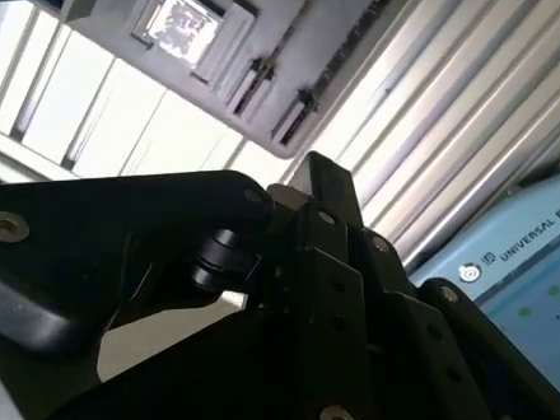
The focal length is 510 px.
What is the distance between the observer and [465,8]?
311 mm

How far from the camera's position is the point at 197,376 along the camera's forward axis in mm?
72

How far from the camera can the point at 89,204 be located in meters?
0.088

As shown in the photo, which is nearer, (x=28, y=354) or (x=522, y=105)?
(x=28, y=354)

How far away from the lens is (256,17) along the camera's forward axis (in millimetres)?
313

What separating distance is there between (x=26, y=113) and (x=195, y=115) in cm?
12.0

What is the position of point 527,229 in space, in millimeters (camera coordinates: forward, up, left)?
(346, -14, -175)

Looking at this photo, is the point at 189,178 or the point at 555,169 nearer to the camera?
the point at 189,178

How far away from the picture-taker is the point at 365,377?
2.89 inches

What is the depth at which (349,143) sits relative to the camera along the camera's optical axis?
14.12 inches

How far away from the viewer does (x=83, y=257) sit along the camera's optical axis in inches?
3.02

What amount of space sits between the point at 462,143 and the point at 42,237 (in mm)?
327

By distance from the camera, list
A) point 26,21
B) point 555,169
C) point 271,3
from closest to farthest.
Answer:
1. point 271,3
2. point 26,21
3. point 555,169

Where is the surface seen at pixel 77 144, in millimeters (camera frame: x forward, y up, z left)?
(369, 48, 147)

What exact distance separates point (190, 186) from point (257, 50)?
23.8 cm

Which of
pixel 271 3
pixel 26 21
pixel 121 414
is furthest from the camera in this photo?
pixel 26 21

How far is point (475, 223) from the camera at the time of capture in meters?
0.354

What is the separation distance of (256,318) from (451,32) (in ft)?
0.956

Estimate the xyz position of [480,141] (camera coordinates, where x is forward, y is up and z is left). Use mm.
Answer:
(352, 49, -144)

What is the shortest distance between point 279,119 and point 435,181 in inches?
4.97

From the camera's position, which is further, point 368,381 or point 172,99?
point 172,99

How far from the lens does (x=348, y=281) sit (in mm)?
94

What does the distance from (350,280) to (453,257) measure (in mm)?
290
